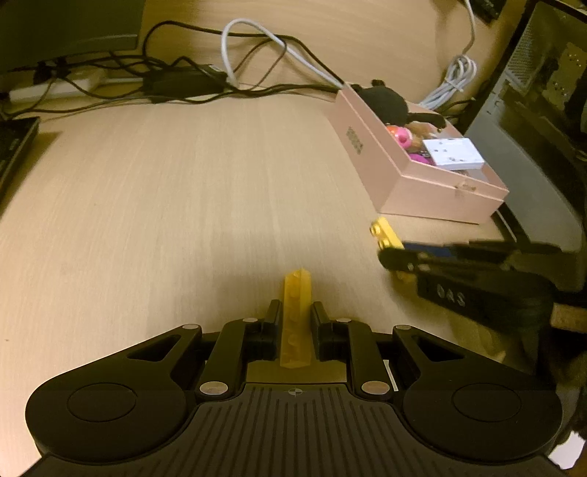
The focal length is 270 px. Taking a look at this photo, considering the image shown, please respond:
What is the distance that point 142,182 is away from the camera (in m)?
0.208

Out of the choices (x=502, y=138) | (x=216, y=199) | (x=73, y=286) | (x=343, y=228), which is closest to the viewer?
(x=73, y=286)

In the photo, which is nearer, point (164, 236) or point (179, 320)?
point (179, 320)

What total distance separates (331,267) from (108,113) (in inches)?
12.54

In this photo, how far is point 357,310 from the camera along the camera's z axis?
19.5cm

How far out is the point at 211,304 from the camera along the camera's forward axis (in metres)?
0.165

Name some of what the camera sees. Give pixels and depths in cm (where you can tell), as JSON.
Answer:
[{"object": "box", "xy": [371, 154], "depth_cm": 27.9}, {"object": "long yellow studded brick", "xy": [296, 316], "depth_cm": 14.4}, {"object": "power brick", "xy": [183, 83], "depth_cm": 30.0}, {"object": "computer case", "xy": [532, 121]}]

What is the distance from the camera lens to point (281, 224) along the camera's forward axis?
225 mm

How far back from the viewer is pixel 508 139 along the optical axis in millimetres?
330

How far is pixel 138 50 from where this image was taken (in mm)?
297

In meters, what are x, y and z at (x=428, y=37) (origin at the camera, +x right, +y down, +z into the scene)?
(0.235, -0.363, 0.346)

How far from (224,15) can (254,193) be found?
30.1 cm

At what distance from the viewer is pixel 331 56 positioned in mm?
375

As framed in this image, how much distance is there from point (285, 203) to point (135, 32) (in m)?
0.243

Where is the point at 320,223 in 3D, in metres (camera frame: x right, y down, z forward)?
(0.021, -0.017, 0.239)

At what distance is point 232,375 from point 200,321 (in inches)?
3.92

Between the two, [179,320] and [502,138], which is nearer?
[179,320]

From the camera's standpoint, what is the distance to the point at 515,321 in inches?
3.89
